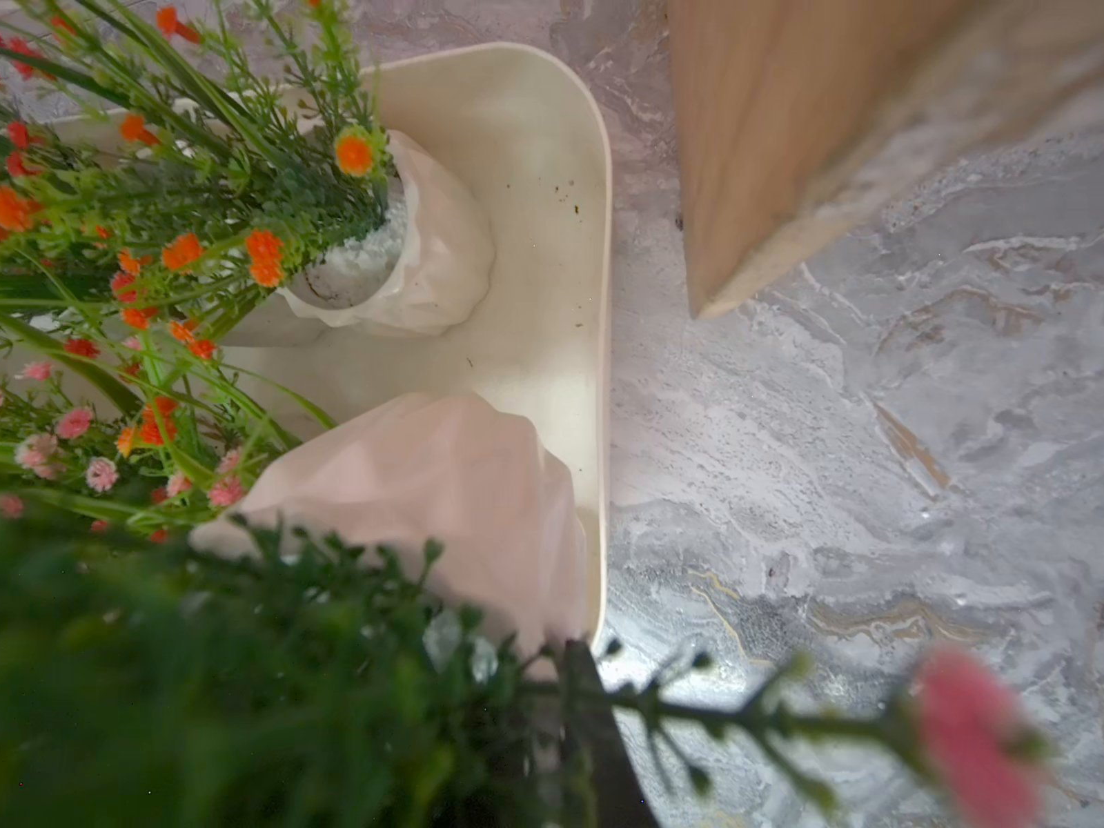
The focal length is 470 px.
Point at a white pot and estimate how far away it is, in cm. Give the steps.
Pixel: (434, 288)
Opposite edges: (356, 328), (459, 181)
Size in the image = √((459 - 356)² + (328 - 181)²) = 179 px
Actual size ≈ 8.1 cm
Distance from the camera = focal length · actual size / size in the image = 470 · 8.1 / 179 = 21.3 cm
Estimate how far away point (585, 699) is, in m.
0.076
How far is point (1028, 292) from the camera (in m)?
0.208
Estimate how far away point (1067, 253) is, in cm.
20.4
